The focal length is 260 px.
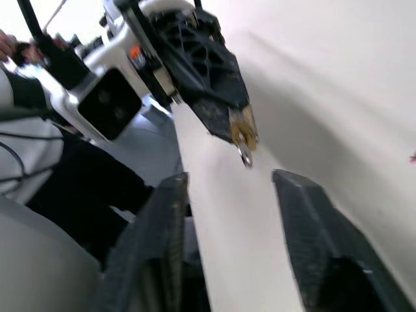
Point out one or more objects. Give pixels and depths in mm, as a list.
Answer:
- padlock [242,125]: 100 mm

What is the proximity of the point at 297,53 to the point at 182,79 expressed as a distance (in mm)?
174

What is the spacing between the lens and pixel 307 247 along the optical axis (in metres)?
0.07

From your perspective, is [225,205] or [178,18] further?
[225,205]

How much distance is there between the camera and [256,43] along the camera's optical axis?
295 millimetres

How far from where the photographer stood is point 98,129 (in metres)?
0.15

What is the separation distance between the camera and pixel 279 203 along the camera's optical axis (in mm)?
92

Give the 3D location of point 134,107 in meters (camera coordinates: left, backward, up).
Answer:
(0.044, -0.158, 0.031)

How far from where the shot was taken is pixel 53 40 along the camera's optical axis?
118mm

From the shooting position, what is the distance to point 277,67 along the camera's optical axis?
0.25m

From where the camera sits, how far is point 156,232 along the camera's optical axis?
64 mm

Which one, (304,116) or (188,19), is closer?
(188,19)

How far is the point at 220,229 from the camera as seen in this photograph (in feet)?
0.69

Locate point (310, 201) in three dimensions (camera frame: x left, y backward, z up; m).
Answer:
(-0.029, -0.069, -0.012)

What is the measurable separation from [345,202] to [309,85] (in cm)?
10.6

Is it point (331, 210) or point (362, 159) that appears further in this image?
point (362, 159)

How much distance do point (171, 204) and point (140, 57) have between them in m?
0.09

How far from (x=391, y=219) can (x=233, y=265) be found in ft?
0.35
